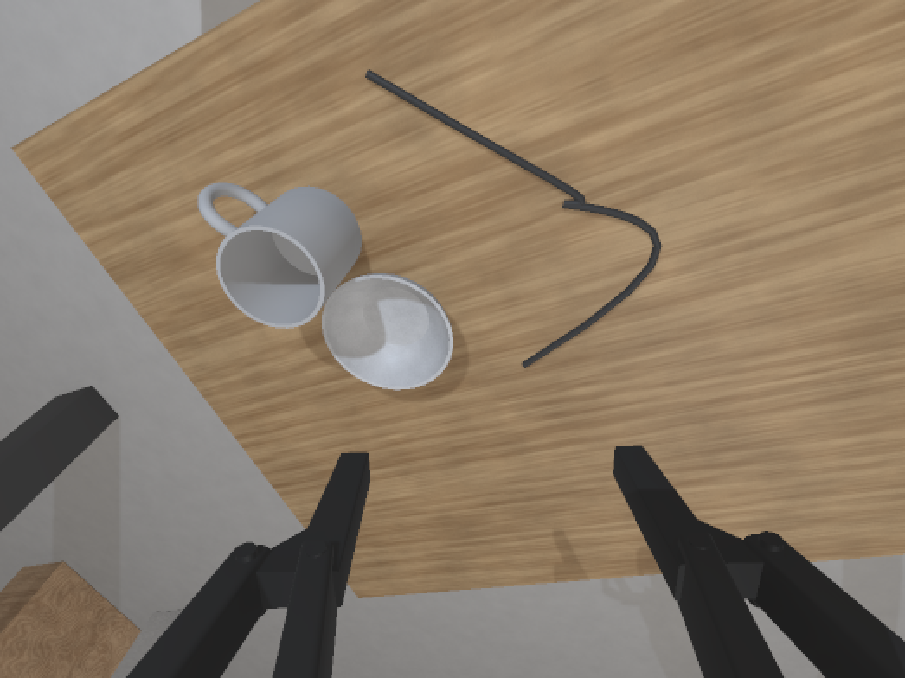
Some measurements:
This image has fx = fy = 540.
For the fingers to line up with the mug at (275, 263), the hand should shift 15.3 cm left.
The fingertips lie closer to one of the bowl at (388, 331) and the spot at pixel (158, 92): the bowl at (388, 331).
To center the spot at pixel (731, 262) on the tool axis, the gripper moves 19.3 cm right and 0.5 cm up.
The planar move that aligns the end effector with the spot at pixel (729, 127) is 16.7 cm right and 9.6 cm up.
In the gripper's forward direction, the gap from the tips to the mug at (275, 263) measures 30.0 cm.
